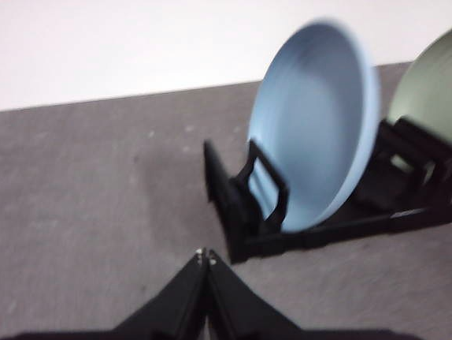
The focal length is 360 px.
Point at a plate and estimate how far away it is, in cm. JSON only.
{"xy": [314, 117], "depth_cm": 35.2}
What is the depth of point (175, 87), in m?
0.768
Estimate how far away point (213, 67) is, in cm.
75.8
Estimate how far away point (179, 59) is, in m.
0.737
